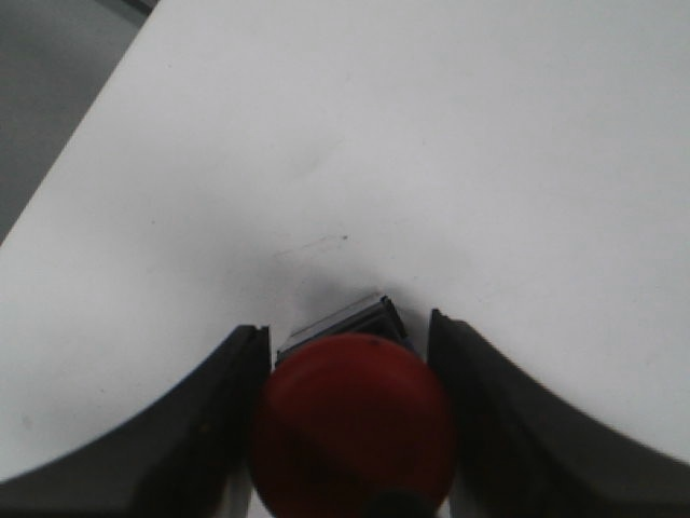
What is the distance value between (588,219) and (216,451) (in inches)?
5.79

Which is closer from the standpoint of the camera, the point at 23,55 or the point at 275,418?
the point at 275,418

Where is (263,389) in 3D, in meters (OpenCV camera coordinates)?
(-0.016, 0.029, 0.101)

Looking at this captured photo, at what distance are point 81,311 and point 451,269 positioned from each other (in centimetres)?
11.9

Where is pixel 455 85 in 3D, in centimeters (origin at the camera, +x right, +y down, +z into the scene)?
(3.7, -5.1, 18.0)

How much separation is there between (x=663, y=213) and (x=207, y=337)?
0.159 m

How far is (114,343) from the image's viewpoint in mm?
167

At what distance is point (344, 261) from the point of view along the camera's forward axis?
0.571 ft

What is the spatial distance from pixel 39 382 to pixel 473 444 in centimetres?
13.7

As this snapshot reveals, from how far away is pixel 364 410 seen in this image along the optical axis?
9.6 centimetres

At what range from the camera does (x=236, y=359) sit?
10.2 centimetres

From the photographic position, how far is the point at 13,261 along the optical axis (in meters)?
0.165

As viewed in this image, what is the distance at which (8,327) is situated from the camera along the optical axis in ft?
0.539

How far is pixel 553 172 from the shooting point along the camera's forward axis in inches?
7.14

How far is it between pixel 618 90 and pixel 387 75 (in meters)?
0.081

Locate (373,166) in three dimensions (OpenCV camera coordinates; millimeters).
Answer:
(9, -23, 177)

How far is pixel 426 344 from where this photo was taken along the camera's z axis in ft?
0.573

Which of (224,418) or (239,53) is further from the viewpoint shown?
(239,53)

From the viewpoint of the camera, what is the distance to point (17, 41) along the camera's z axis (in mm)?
938

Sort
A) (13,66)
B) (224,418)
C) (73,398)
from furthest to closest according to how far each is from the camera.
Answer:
1. (13,66)
2. (73,398)
3. (224,418)

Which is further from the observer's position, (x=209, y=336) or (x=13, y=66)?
(x=13, y=66)

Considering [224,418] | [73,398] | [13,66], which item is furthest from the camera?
[13,66]

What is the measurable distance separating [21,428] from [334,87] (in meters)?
0.145
